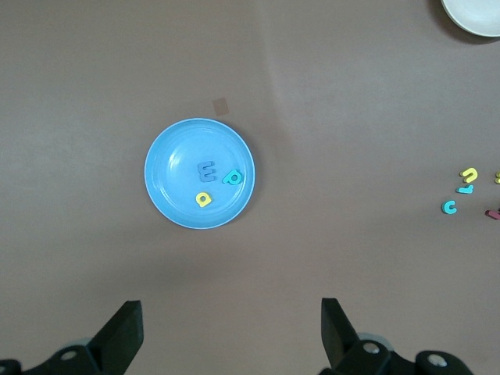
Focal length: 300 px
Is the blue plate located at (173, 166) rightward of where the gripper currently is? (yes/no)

no

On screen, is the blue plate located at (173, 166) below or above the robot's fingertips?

above

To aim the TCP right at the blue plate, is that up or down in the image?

up

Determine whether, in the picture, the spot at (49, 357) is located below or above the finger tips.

below

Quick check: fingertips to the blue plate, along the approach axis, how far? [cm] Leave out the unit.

40.1

